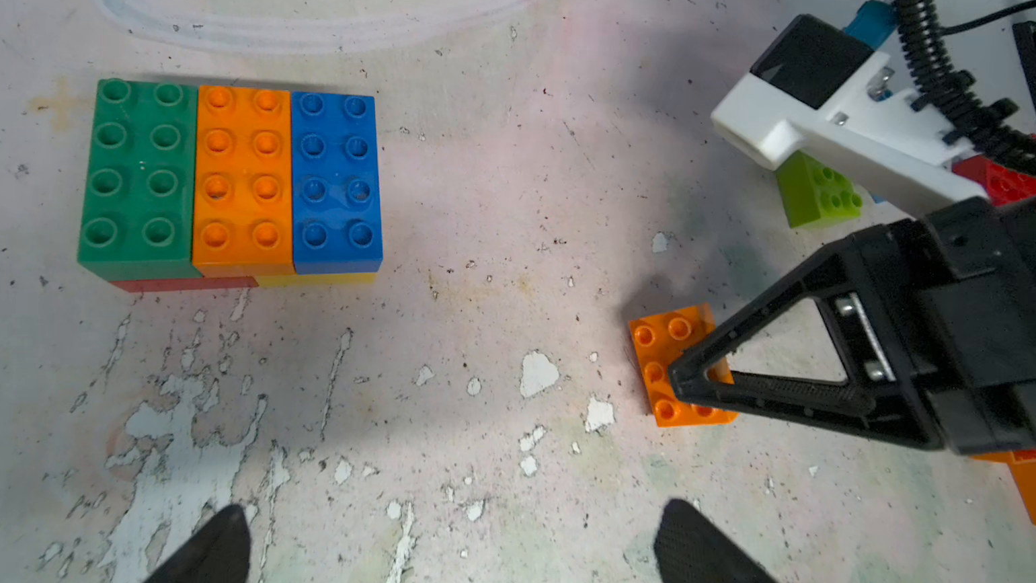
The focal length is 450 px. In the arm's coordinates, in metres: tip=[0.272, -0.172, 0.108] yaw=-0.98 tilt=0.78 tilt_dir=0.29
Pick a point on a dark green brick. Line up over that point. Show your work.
Dark green brick: at (139, 193)
Spot straight below the gripper: (387, 447)
Gap right in the image ~ -0.091 m
Gap up in the image ~ 0.082 m
Image right, in the arm's axes = (cos(yaw), sin(yaw)) = (cos(-0.98), sin(-0.98)) = (0.557, -0.830)
Image up, in the arm's axes = (-sin(yaw), cos(yaw)) = (0.830, 0.557)
Move = gap right * image right + gap up * image up = -0.091 * (0.557, -0.830) + 0.082 * (0.830, 0.557) = (0.017, 0.121) m
New position = tip + move = (0.272, -0.172) + (0.017, 0.121) = (0.289, -0.051) m
Length of the move = sqrt(0.017**2 + 0.121**2) = 0.122 m
Lined up before the move (within 0.02 m)? 0.122 >= 0.02, so no
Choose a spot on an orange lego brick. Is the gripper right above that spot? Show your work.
Orange lego brick: at (242, 244)
Spot straight below the gripper: (387, 447)
Gap right in the image ~ -0.057 m
Gap up in the image ~ 0.067 m
Image right, in the arm's axes = (cos(yaw), sin(yaw)) = (cos(-0.98), sin(-0.98)) = (0.557, -0.830)
Image up, in the arm's axes = (-sin(yaw), cos(yaw)) = (0.830, 0.557)
Move = gap right * image right + gap up * image up = -0.057 * (0.557, -0.830) + 0.067 * (0.830, 0.557) = (0.024, 0.085) m
New position = tip + move = (0.272, -0.172) + (0.024, 0.085) = (0.296, -0.087) m
Length of the move = sqrt(0.024**2 + 0.085**2) = 0.088 m
Lined up (within 0.02 m)? 0.088 >= 0.02, so no
